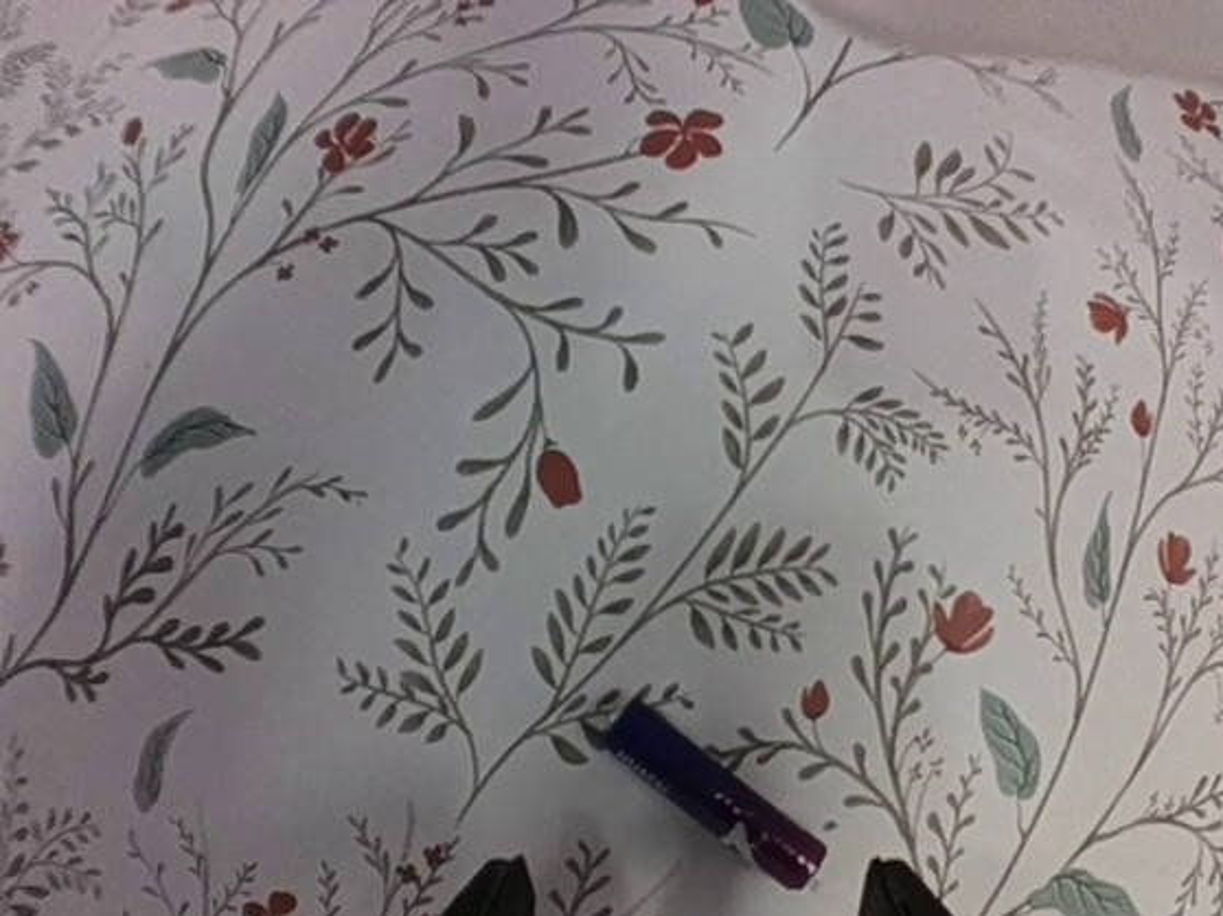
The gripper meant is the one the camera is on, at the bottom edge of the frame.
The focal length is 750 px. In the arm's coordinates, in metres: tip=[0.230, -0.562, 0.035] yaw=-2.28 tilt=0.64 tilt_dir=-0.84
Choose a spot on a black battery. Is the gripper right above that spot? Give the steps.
Black battery: at (713, 794)
Where the gripper would land: (681, 849)
Error right in the picture ≈ 0.005 m
Error up in the picture ≈ 0.011 m
Picture right, in the arm's axes = (cos(yaw), sin(yaw)) = (cos(-2.28), sin(-2.28)) = (-0.651, -0.759)
Picture up, in the arm's axes = (-sin(yaw), cos(yaw)) = (0.759, -0.651)
Move = error right * picture right + error up * picture up = 0.005 * (-0.651, -0.759) + 0.011 * (0.759, -0.651) = (0.005, -0.011) m
New position = tip + move = (0.230, -0.562) + (0.005, -0.011) = (0.235, -0.573) m
Distance to move = sqrt(0.005^2 + (-0.011)^2) = 0.012 m
Lined up (within 0.02 m)? 0.012 < 0.02, so yes
